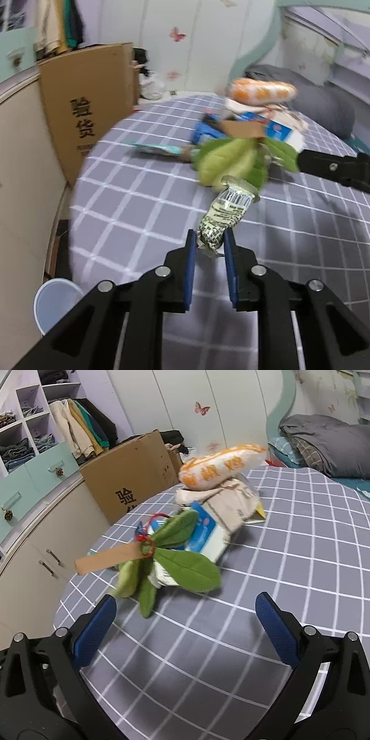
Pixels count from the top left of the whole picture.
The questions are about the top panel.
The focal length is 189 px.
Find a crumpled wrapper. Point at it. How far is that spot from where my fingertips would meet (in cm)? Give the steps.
Where the fingertips would meet: at (207, 236), depth ≈ 13.1 cm
Crumpled wrapper: at (225, 216), depth ≈ 13.2 cm
Ahead = object depth − fingertip depth = 13.2 − 13.1 = 0.1 cm
Right of the fingertips ≈ 1.2 cm
Down from the fingertips ≈ -1.5 cm
Distance = √(ahead² + right² + down²) = √(0.1² + 1.2² + (-1.5)²) = 1.9 cm
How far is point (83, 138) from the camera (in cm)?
80.1
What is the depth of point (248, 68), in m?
1.354
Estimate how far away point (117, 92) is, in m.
0.713
